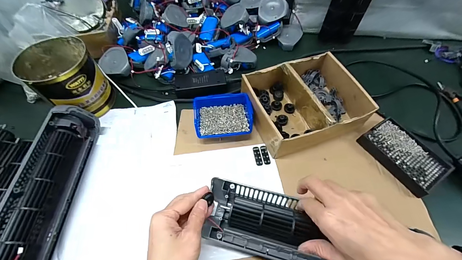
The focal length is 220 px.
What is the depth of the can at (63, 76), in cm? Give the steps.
Edges: (30, 45), (110, 108)
Actual span ≈ 20.4 cm
Apparent span = √((110 − 30)² + (108 − 45)²) = 102 px
Distance from the camera = focal length × actual span / apparent span = 220 × 20.4 / 102 = 44.0 cm
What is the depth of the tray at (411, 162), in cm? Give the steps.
Edges: (374, 126), (436, 184)
Actual span ≈ 15.8 cm
Apparent span = √((436 − 374)² + (184 − 126)²) = 85 px
Distance from the camera = focal length × actual span / apparent span = 220 × 15.8 / 85 = 40.9 cm
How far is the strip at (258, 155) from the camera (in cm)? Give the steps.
Edges: (255, 146), (260, 165)
Actual span ≈ 3.7 cm
Apparent span = √((260 − 255)² + (165 − 146)²) = 20 px
Distance from the camera = focal length × actual span / apparent span = 220 × 3.7 / 20 = 40.7 cm
